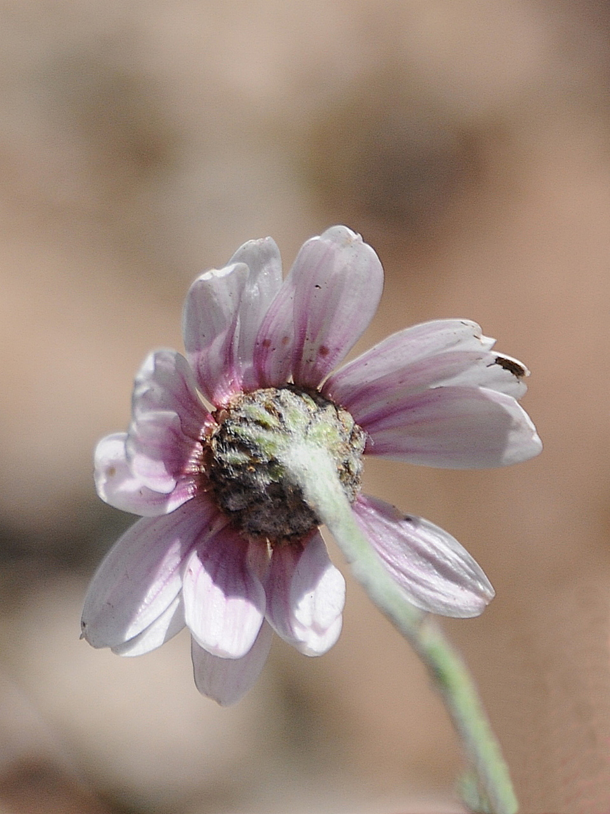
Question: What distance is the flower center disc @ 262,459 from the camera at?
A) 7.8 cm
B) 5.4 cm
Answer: A) 7.8 cm

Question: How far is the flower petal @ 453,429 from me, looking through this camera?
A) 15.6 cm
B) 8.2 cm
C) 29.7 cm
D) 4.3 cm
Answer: B) 8.2 cm

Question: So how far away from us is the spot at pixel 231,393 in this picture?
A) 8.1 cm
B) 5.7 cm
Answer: A) 8.1 cm

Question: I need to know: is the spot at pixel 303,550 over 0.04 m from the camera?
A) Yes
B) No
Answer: A) Yes

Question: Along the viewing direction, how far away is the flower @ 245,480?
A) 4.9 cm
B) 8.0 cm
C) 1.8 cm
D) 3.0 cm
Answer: B) 8.0 cm

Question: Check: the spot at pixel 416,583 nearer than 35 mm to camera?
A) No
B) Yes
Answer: A) No

